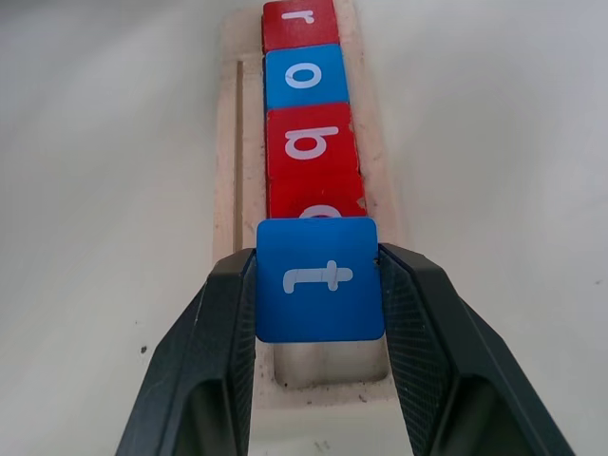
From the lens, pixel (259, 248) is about 0.097 m away.
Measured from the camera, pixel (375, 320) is 0.091 m away.
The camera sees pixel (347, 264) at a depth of 0.093 m.
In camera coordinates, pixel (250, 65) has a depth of 0.161 m.
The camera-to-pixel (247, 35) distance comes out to 0.167 m.
